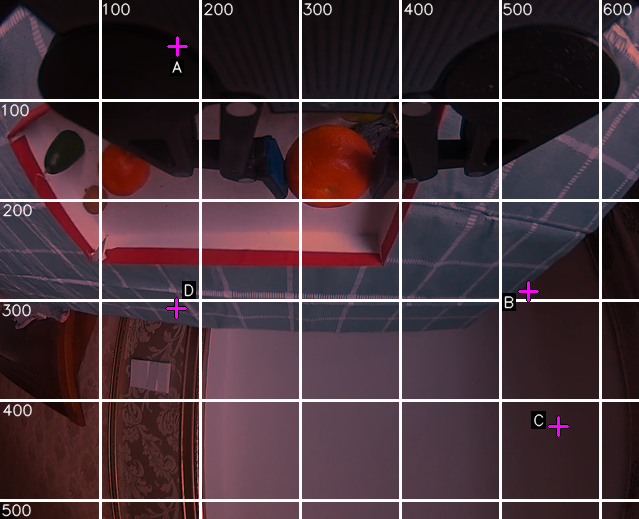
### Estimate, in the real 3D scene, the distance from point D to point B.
Approximately 89.6 centimeters.

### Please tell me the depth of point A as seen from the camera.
It's 3.9 centimeters away.

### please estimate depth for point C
I'd say 53.6 centimeters.

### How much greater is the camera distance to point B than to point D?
by 25.0 centimeters

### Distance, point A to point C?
About 95.2 centimeters.

